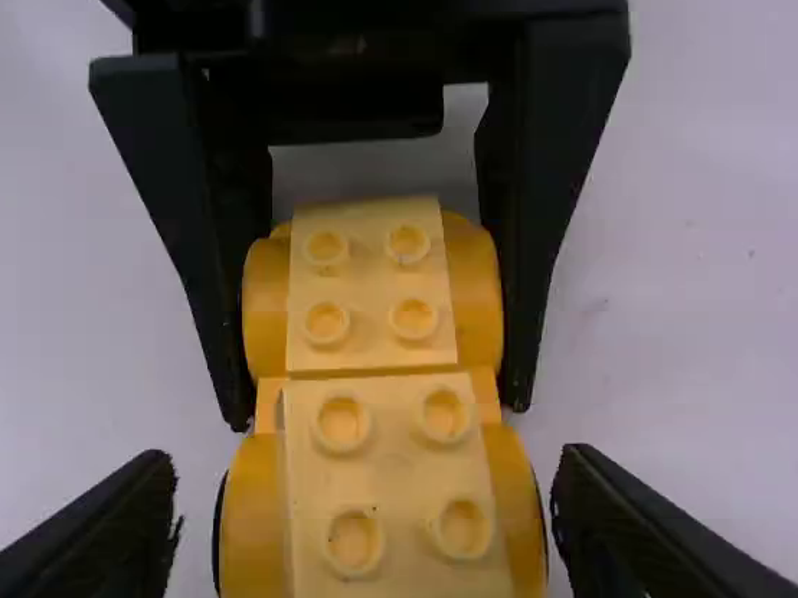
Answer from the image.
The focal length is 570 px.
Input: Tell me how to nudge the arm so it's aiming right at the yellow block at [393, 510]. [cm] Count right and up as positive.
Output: [0.4, 0.0]
